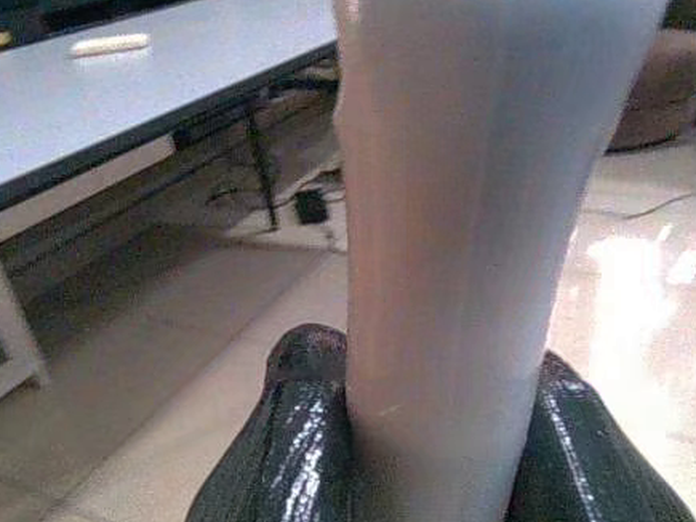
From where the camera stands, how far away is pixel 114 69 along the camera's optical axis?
3.036 feet

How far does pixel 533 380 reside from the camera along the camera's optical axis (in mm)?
65

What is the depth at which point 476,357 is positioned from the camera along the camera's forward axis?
0.060 metres

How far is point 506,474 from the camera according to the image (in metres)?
0.071

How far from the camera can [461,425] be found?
6.4 centimetres

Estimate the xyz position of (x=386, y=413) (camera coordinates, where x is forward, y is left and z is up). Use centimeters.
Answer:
(6.6, -0.4, -1.6)

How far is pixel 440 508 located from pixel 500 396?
16 mm

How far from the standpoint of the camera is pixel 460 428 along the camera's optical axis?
2.51 inches

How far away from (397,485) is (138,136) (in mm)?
646

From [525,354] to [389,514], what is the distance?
0.084 ft

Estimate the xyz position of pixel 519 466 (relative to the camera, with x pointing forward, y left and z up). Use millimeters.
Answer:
(74, -20, -24)

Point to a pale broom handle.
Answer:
(479,207)

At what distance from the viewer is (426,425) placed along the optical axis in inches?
2.53

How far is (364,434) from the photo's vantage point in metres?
0.070
